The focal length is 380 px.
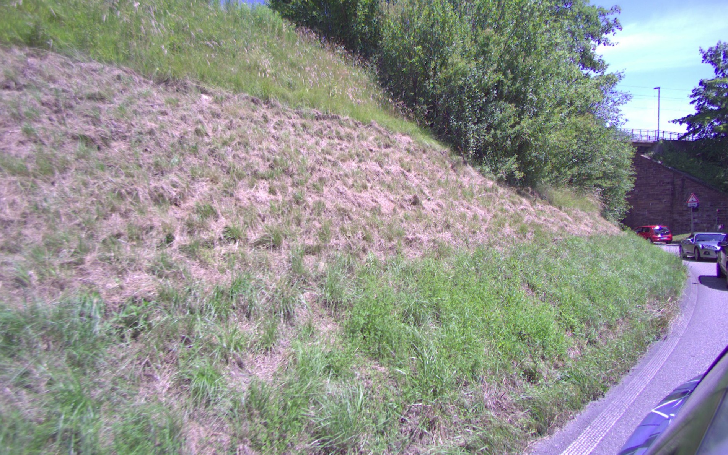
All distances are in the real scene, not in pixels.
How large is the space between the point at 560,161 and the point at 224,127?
11.5 m

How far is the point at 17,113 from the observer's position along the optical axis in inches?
139

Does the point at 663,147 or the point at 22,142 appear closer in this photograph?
the point at 22,142

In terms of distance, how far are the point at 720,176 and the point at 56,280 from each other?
44.9 meters

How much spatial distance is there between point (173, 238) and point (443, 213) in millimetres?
3810

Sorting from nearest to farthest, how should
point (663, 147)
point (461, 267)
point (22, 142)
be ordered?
point (22, 142)
point (461, 267)
point (663, 147)

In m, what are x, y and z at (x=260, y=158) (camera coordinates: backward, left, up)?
(-4.88, 1.34, 0.86)

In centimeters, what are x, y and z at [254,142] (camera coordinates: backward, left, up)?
(-511, 149, 111)

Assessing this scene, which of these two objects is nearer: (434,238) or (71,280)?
(71,280)

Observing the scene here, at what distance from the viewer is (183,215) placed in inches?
133

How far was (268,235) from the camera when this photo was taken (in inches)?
140

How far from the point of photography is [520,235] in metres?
6.27

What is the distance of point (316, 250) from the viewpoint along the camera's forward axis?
370 cm

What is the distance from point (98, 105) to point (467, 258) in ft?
15.2

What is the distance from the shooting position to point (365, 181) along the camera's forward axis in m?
5.51

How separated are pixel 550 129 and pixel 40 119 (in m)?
10.7

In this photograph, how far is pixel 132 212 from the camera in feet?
10.3

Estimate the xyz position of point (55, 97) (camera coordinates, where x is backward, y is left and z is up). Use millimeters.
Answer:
(-4070, 3356, 1361)

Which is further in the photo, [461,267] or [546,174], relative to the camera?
[546,174]

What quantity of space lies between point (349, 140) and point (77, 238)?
4.77 meters

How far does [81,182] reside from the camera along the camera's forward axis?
3123mm

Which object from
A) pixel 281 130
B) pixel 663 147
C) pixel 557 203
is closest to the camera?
pixel 281 130

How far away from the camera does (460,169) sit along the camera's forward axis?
27.2ft
